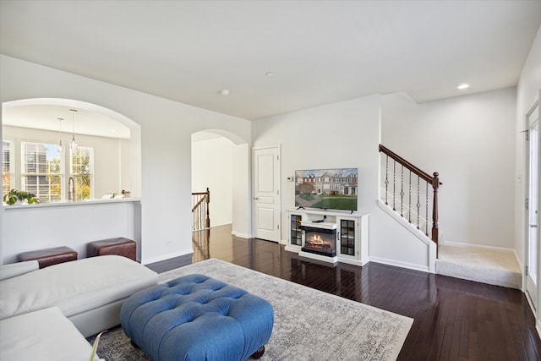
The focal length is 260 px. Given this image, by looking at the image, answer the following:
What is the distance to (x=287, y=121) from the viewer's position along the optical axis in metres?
5.76

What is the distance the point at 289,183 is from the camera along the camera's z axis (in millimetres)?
5773

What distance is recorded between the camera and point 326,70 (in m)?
3.49

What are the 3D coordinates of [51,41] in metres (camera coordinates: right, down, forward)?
(-2.33, -1.47, 2.79)

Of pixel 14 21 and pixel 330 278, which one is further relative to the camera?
pixel 330 278

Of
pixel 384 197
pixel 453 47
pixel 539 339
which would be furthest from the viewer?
pixel 384 197

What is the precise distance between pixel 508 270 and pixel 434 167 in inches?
84.7

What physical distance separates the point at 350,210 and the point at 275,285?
6.77ft

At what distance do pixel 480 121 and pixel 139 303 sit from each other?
18.7ft

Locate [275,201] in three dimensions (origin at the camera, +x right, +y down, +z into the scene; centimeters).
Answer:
(11, 48, 602)

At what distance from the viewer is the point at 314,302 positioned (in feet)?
9.85

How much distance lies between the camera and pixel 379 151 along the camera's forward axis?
4543 millimetres

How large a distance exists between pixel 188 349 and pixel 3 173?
8.47m

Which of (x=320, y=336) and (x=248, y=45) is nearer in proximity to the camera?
(x=320, y=336)

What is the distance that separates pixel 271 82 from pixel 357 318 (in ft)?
10.6

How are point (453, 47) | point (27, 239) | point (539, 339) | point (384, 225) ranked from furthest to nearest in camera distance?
point (384, 225) → point (27, 239) → point (453, 47) → point (539, 339)

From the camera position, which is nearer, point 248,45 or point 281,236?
point 248,45

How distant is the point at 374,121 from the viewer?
4.57 m

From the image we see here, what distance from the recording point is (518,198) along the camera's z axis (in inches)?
153

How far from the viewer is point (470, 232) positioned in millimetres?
4699

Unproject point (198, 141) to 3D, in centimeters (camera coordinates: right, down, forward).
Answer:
(-262, -141, 952)

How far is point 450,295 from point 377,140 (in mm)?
2518

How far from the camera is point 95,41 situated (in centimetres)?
276
